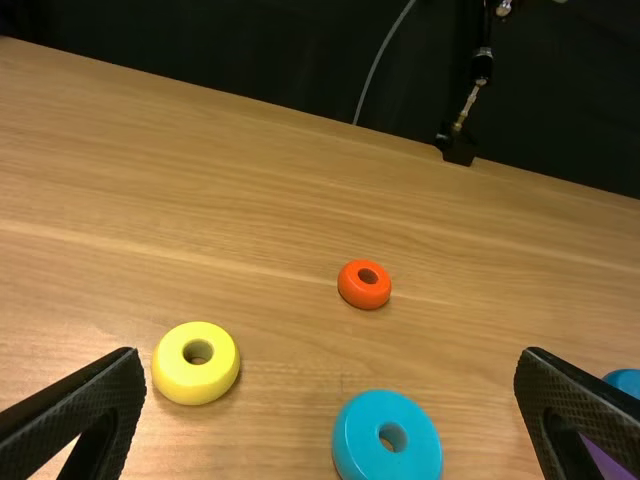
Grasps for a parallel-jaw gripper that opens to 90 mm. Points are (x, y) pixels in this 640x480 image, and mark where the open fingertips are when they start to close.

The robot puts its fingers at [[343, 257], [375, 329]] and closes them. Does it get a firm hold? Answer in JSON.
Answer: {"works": true}

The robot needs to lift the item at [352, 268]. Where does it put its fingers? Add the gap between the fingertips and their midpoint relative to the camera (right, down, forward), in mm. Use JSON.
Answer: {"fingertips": [[326, 273], [398, 308]], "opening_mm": 64, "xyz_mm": [31, 43, 317]}

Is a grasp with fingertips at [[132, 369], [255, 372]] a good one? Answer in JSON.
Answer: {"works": true}

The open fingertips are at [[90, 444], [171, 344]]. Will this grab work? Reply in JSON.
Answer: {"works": false, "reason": "finger_hits_object"}

